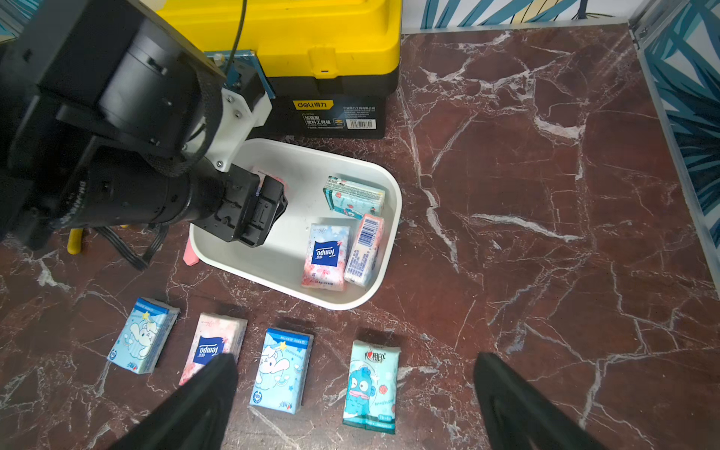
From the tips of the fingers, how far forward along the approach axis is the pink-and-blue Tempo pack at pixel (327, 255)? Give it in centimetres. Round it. 20
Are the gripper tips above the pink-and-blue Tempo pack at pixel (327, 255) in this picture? no
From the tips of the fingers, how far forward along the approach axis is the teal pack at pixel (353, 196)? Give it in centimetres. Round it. 22
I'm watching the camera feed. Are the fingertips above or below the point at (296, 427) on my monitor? above
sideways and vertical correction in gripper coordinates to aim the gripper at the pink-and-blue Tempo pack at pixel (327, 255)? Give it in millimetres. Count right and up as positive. -35, -85
